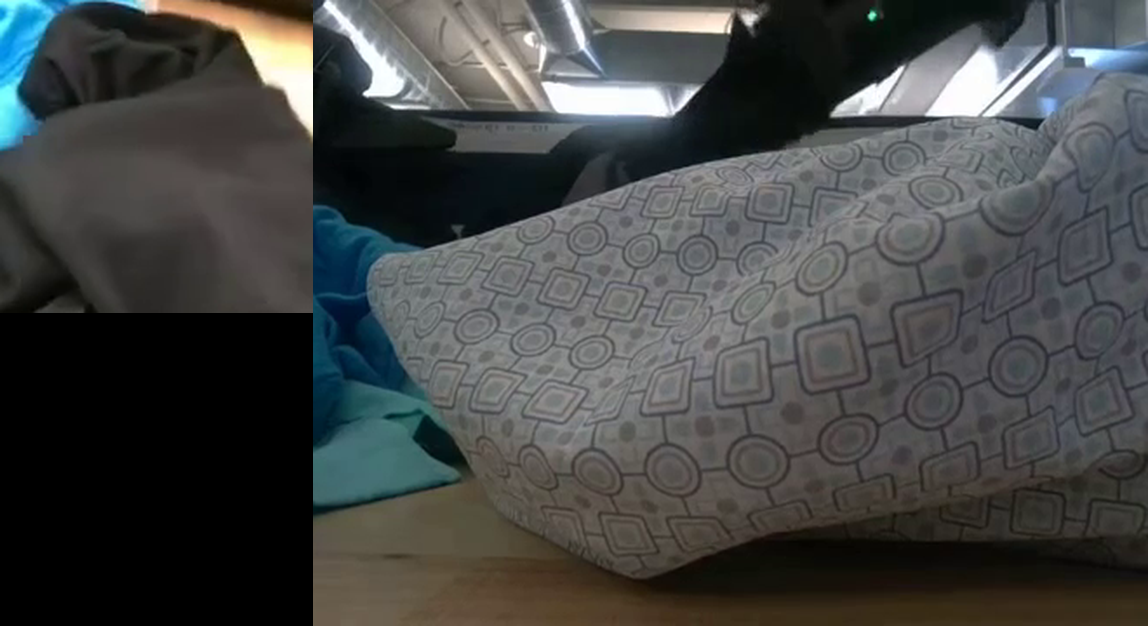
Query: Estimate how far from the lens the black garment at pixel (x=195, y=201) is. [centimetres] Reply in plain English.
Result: The camera is 14.2 cm from the black garment at pixel (x=195, y=201).
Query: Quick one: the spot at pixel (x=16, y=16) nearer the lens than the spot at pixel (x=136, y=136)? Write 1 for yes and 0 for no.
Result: 0
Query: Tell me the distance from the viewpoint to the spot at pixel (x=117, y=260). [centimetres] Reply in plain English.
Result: About 12.6 cm from the camera.
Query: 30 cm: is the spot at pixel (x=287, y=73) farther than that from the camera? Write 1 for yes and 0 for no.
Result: 1
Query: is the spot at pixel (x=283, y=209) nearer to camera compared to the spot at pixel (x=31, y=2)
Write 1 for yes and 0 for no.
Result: 1
